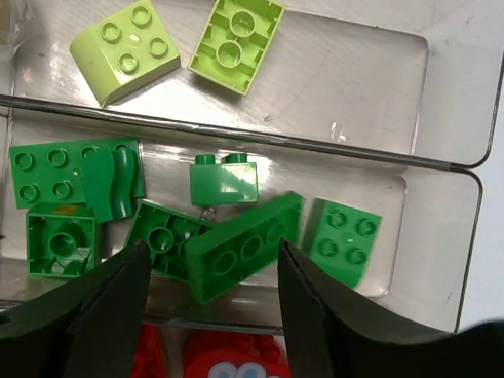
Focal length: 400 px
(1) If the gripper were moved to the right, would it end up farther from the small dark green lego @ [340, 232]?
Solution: No.
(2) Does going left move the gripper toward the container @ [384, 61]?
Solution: No.
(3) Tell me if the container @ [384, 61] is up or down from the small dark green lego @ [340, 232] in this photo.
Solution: Up.
